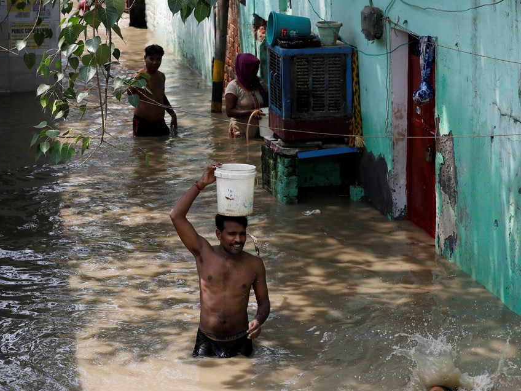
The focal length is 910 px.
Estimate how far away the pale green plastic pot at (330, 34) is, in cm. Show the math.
Edges: (315, 24), (342, 24)
Actual size: about 28.3 cm
Apparent size = 342 - 315 = 27 px
Depth = focal length * actual size / apparent size = 910 * 28.3 / 27 = 953.8 cm
